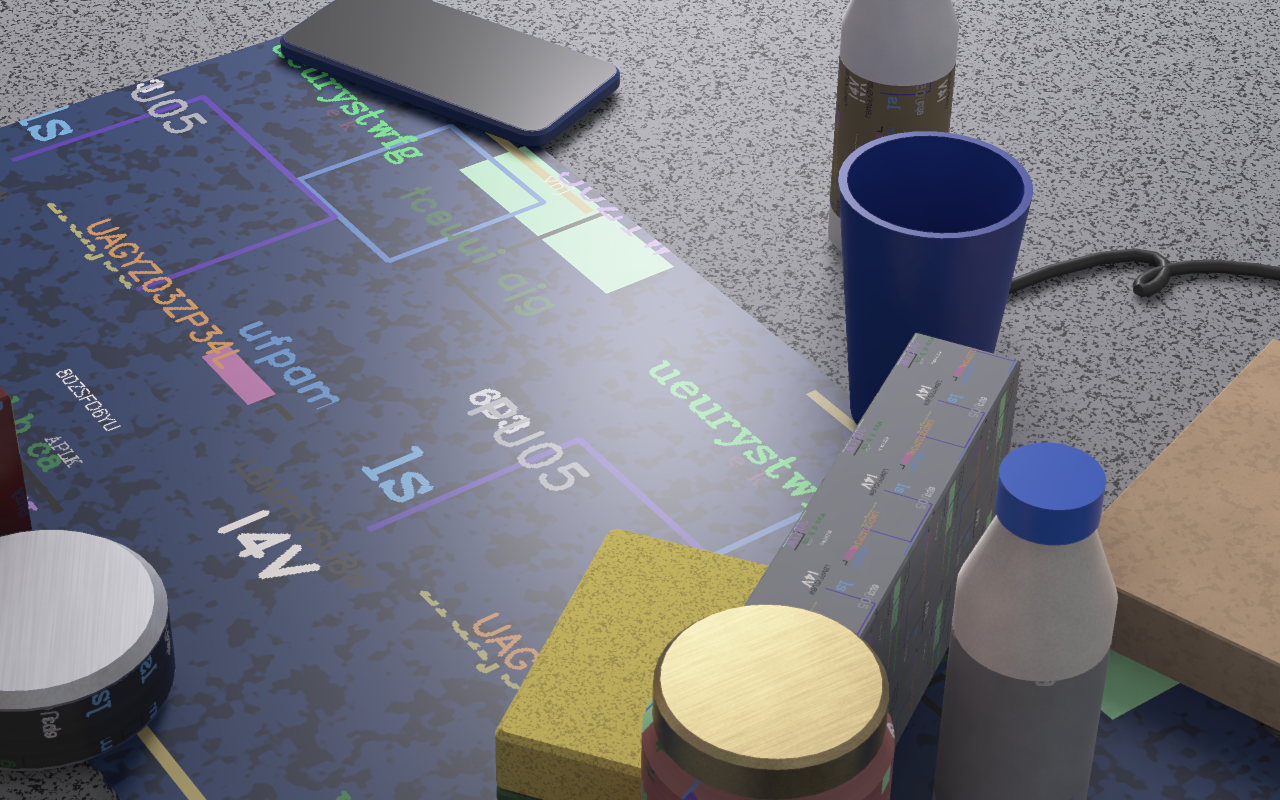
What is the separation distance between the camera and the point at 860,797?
72.5 cm

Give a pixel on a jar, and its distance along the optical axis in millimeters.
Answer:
(767, 711), 723 millimeters

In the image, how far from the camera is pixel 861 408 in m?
1.01

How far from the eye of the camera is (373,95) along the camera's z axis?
1.20m

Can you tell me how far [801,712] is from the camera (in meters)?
0.72

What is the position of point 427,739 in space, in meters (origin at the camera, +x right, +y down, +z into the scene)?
(-0.069, 0.110, 0.888)

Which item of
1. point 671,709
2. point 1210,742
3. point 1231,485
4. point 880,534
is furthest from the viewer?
point 1231,485

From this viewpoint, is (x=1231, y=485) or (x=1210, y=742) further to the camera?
(x=1231, y=485)

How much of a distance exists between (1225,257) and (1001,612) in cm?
37.7

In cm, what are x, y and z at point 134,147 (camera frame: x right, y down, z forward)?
(-21.4, -10.7, 116.4)

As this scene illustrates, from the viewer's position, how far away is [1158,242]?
1.12 m

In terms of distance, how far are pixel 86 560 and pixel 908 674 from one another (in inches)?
10.65

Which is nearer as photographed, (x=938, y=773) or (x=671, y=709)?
(x=671, y=709)

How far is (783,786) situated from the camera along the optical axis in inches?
28.06

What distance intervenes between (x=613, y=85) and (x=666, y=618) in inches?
14.72

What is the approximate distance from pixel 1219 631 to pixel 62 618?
37.3 cm

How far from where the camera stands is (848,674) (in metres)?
0.73

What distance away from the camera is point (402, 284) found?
108.8cm
